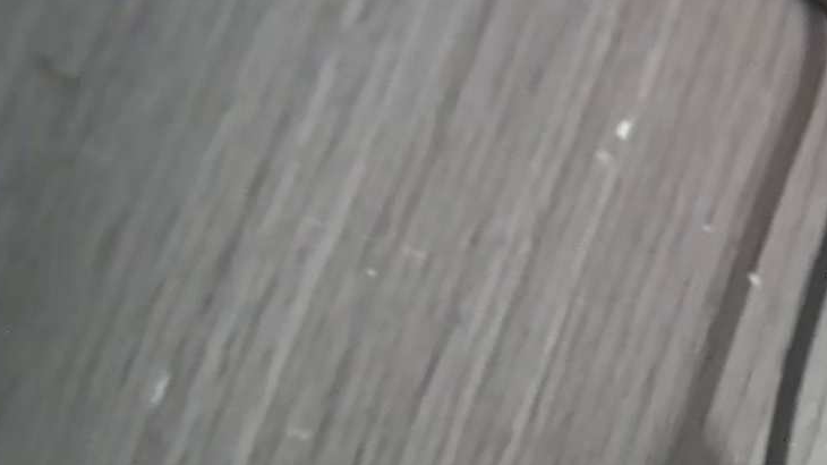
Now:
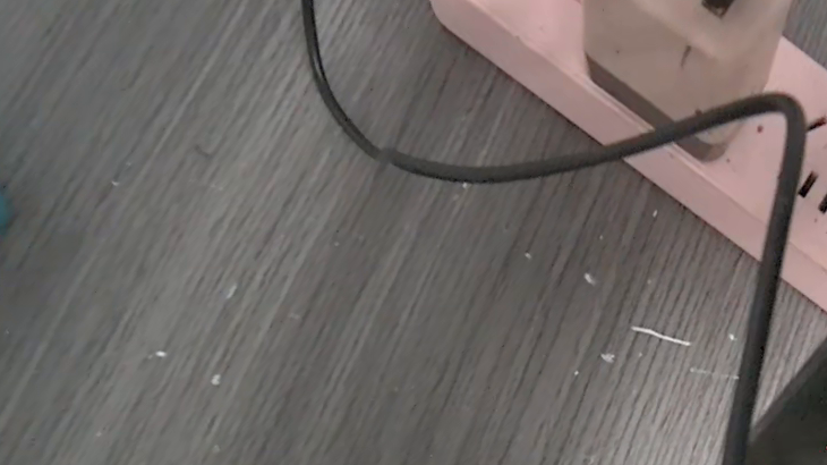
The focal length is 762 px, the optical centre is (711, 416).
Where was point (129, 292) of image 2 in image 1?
out of view
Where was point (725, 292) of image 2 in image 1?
out of view
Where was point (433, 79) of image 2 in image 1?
out of view
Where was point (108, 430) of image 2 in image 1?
out of view
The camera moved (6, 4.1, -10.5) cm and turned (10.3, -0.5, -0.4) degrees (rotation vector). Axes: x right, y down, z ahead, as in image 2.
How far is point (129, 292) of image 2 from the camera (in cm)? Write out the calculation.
Same point in image 1: out of view, so can't triangulate
Depth ≈ 19.1 cm
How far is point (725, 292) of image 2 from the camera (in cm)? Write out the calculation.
Same point in image 1: out of view, so can't triangulate
Depth ≈ 21.8 cm
